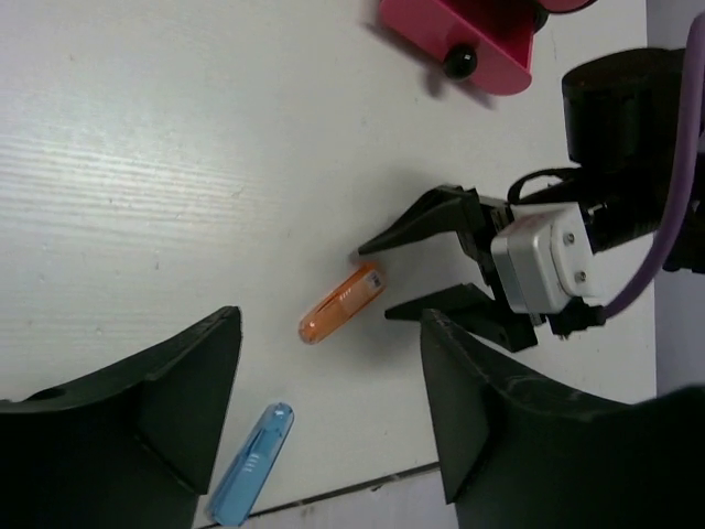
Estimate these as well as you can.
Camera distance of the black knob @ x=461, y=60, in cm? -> 38.1 cm
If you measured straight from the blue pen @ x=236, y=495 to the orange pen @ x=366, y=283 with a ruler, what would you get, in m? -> 0.177 m
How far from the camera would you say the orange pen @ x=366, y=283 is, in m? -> 0.350 m
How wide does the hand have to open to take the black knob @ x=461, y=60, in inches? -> 1.1 in
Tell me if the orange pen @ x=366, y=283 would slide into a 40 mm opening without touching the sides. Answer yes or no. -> yes
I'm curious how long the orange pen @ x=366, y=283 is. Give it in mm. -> 86 mm
